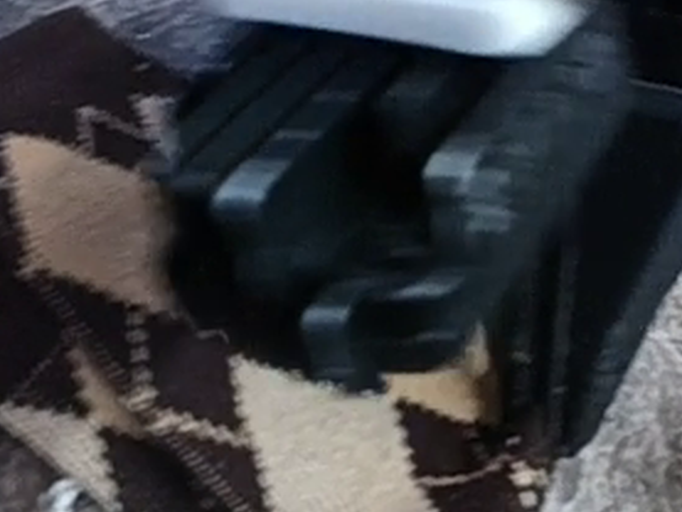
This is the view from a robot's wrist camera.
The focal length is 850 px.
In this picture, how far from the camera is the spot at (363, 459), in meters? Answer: 0.152 m
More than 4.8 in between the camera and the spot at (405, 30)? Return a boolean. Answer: False
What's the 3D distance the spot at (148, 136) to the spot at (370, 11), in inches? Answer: 4.8 in
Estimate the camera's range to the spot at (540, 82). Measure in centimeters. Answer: 7.0 cm
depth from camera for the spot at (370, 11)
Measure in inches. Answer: 2.8 in
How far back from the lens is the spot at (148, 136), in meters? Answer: 0.183 m
